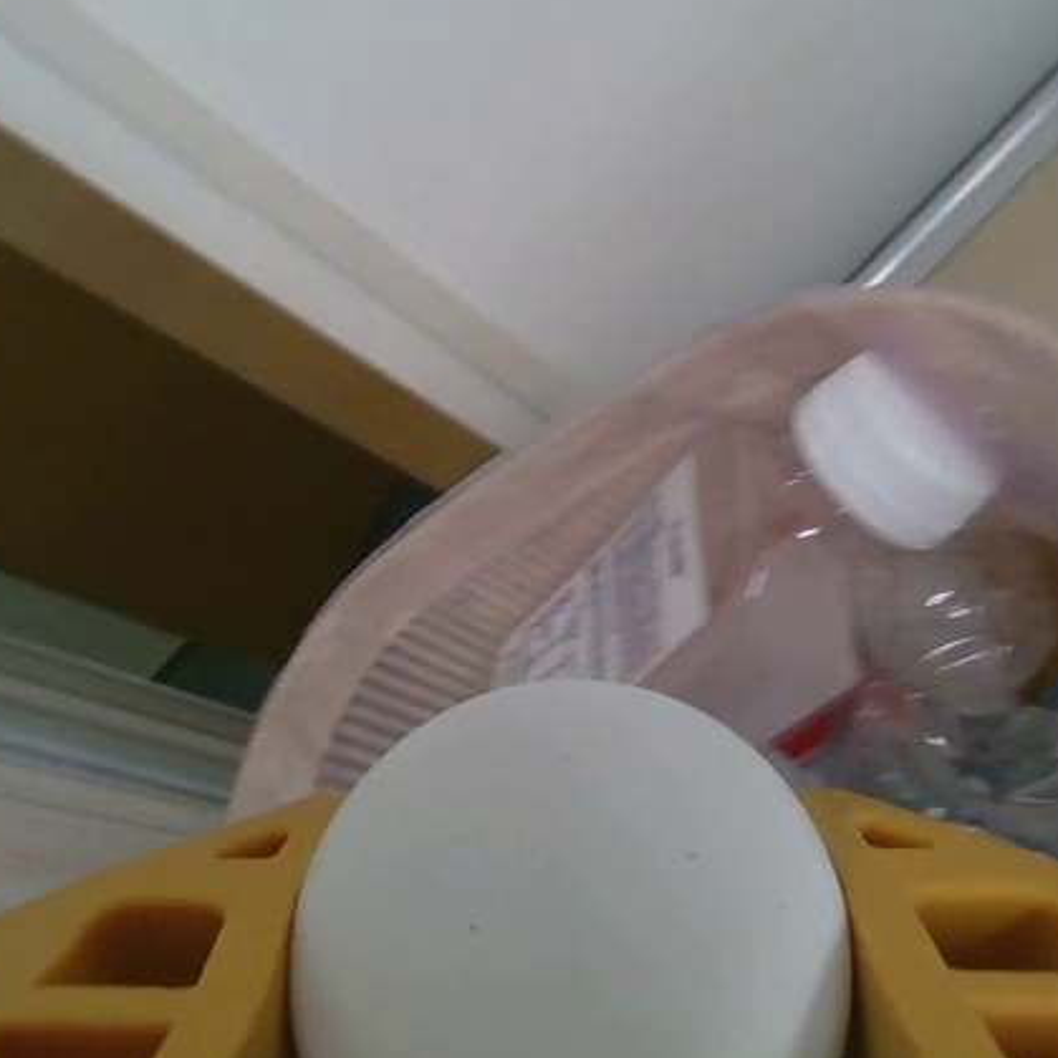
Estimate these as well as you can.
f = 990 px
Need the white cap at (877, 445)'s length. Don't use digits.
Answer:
Thirty-nine millimetres.
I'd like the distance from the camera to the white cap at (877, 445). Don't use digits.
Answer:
One hundred ninety-two millimetres.
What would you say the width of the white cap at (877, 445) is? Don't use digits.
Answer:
Twenty-five millimetres.
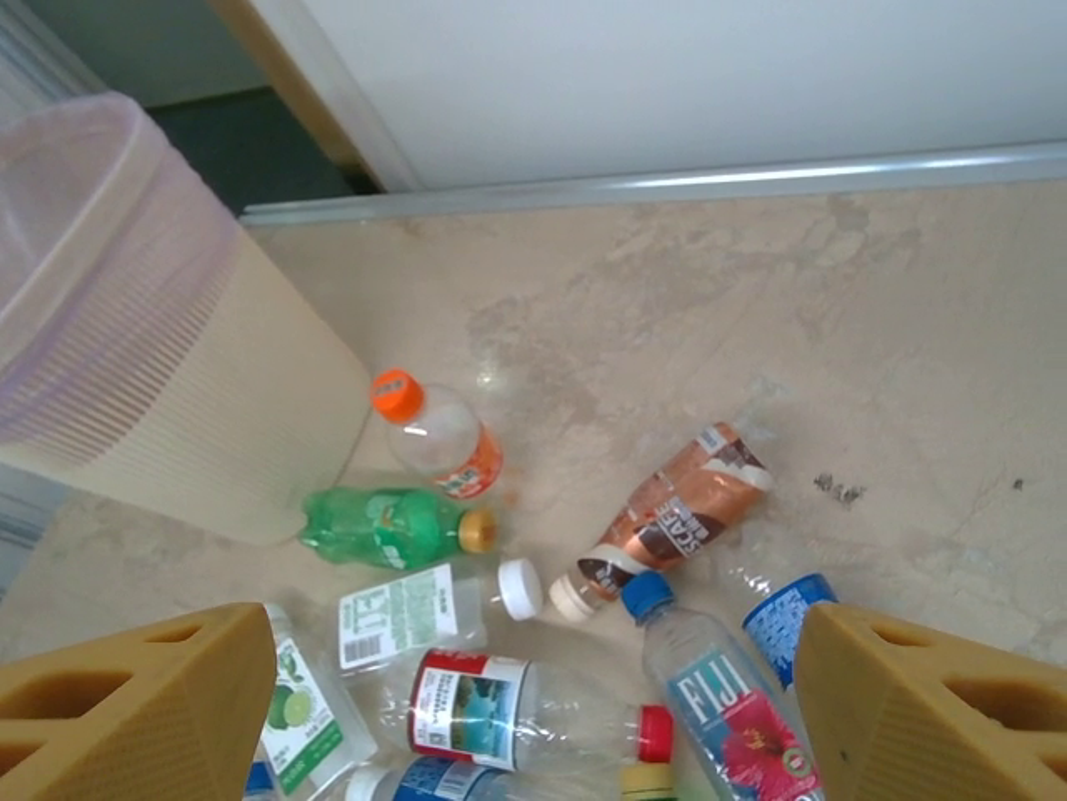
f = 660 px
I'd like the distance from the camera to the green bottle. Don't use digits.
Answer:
Four hundred seventy-nine millimetres.
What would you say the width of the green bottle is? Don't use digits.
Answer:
Fifty-eight millimetres.
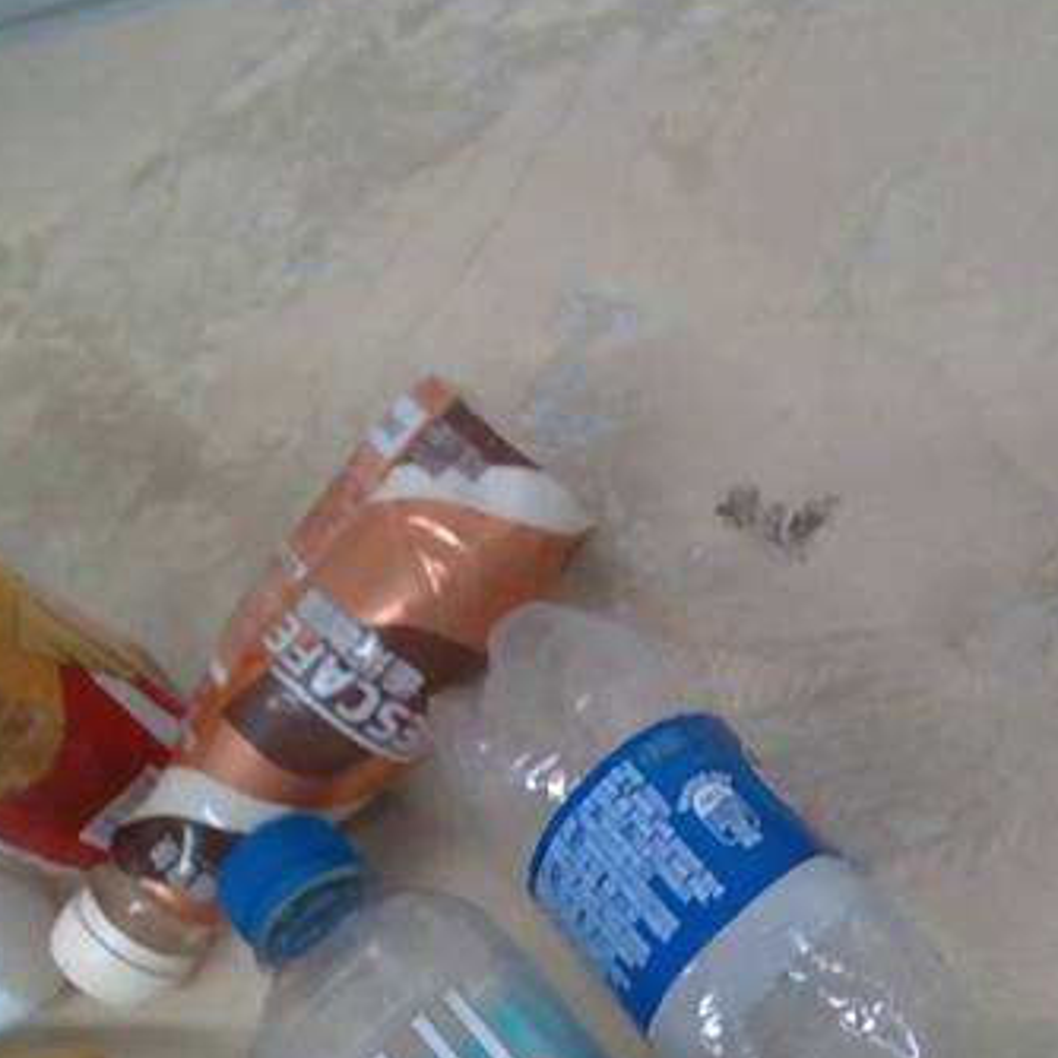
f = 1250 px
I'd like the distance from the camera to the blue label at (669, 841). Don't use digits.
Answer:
Two hundred thirty-three millimetres.
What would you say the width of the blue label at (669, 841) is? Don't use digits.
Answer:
Forty-nine millimetres.
